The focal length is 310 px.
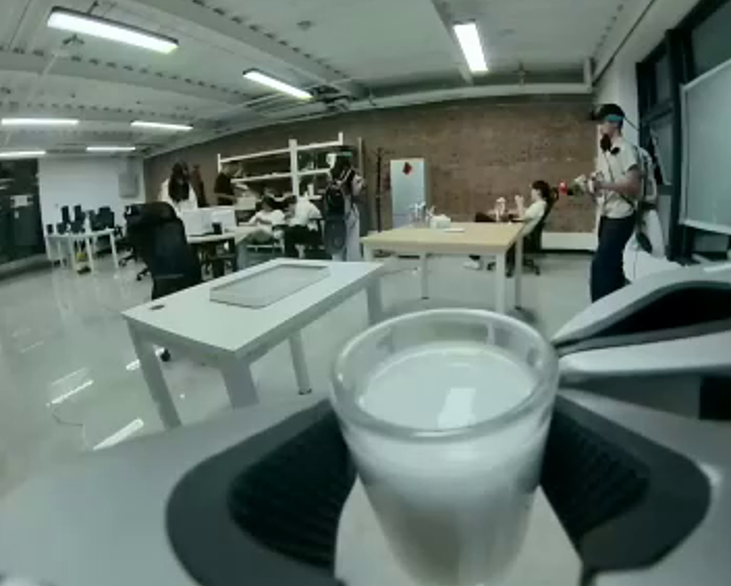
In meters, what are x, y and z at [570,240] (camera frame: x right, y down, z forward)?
(2.807, -0.684, 3.679)

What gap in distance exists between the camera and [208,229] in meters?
2.854

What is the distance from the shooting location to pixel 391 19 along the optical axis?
233.6 cm

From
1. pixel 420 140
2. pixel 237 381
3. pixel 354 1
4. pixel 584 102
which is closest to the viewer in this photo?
pixel 237 381

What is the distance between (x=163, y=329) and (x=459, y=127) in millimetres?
4442

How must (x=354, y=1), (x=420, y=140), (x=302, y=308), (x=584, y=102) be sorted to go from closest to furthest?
(x=302, y=308)
(x=354, y=1)
(x=584, y=102)
(x=420, y=140)

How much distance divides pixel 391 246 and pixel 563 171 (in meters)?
3.324

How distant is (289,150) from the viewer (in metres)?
4.855

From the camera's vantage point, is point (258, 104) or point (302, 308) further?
point (258, 104)

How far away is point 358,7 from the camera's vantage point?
7.044ft

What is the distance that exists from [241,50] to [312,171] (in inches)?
88.44

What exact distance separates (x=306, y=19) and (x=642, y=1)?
9.775 ft

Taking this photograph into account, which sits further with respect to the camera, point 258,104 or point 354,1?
point 258,104

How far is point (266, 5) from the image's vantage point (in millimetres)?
2083

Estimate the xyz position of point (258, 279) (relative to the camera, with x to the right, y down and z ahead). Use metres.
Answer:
(-0.371, -0.041, 1.110)

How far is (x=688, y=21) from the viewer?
98.6 centimetres

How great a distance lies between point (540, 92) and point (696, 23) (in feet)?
7.297

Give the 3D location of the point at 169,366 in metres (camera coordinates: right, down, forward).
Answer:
(-1.414, 0.546, 2.210)

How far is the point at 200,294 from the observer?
1.060 meters

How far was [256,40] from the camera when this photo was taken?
2.570 m

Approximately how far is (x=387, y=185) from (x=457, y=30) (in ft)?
9.162

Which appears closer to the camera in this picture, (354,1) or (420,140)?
(354,1)

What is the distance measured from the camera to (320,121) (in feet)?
16.263
